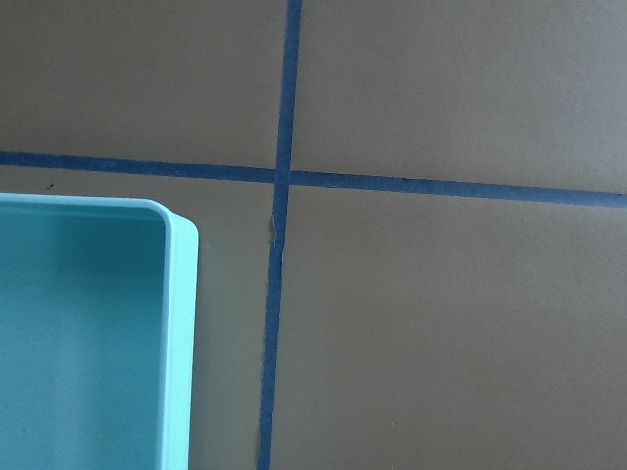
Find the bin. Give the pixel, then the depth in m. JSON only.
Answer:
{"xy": [181, 344], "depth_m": 0.294}

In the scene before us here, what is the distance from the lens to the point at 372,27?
32.4 centimetres

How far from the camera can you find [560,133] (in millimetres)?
333

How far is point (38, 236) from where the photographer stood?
1.021 ft

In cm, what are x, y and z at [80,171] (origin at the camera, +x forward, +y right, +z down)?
(31.9, -16.4, -4.3)

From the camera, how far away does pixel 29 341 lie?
1.021 ft

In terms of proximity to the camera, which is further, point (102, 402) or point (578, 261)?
point (578, 261)

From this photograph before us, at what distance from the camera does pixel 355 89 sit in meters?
0.325

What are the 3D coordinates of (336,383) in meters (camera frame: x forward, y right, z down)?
(0.332, 0.017, 0.110)

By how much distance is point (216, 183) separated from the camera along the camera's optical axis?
32.3cm

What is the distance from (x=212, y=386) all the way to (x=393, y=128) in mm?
228

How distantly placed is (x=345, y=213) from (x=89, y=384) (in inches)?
8.47

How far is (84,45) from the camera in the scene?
31.6 cm

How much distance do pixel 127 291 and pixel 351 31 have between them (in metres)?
0.242

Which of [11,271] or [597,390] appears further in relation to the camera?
[597,390]

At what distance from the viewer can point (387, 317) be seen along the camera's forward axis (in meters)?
0.332

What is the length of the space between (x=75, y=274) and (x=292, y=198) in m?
0.159
